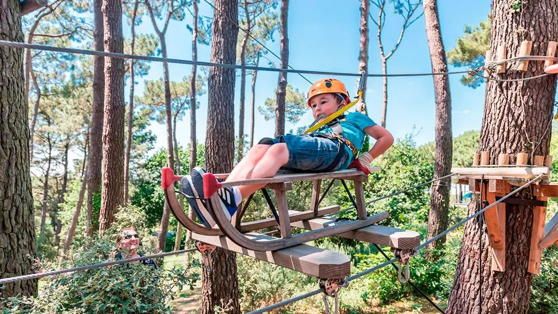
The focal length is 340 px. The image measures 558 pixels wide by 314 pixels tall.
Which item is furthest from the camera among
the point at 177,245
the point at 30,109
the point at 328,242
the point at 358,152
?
the point at 30,109

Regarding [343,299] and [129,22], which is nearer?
[343,299]

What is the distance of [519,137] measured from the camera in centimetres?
312

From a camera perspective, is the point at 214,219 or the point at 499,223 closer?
the point at 214,219

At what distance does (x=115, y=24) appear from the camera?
6500 millimetres

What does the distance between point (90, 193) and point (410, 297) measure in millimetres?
7029

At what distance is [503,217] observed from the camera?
3154 millimetres

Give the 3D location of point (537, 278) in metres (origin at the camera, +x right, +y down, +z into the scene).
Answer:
(3.41, 1.60, 4.44)

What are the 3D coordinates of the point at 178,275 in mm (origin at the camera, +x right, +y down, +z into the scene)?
(-835, 980, 2789)

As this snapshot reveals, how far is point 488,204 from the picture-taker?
307cm

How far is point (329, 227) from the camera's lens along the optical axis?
1.95 metres

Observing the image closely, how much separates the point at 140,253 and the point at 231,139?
1.95m

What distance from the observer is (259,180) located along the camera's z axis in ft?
5.06

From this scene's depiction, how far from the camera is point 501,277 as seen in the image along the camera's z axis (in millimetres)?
3262

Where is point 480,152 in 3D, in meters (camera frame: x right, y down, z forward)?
(2.00, -0.04, 3.33)

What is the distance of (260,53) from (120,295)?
1812 cm

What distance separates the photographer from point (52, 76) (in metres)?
16.4

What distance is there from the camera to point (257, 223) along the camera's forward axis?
212 cm

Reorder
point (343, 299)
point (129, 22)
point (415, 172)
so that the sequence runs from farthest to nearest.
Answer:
1. point (129, 22)
2. point (415, 172)
3. point (343, 299)

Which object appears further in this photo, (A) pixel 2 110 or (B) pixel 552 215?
(B) pixel 552 215

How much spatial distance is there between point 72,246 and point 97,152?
2.25 meters

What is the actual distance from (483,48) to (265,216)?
11748 mm

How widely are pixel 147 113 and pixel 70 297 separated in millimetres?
20895
